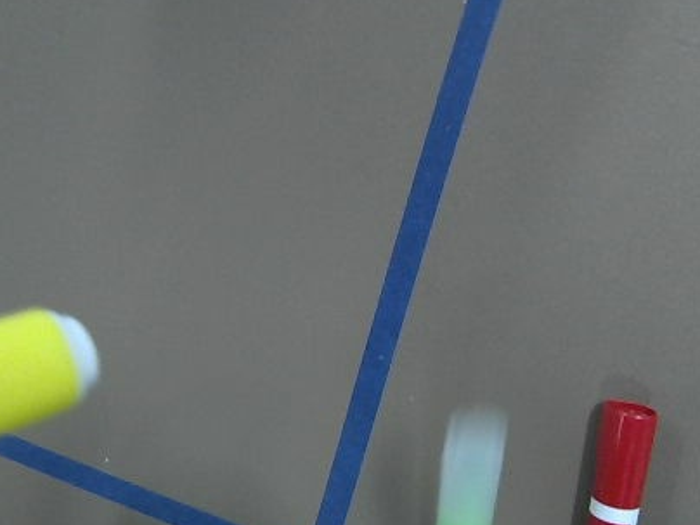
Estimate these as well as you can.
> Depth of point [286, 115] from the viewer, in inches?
Measured from the camera, point [286, 115] is 10.5 in away.
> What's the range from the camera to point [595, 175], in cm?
Point [595, 175] is at a depth of 24.8 cm.
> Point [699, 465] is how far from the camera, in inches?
Point [699, 465] has a depth from the camera of 9.8 in.
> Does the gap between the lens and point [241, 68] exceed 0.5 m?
nope
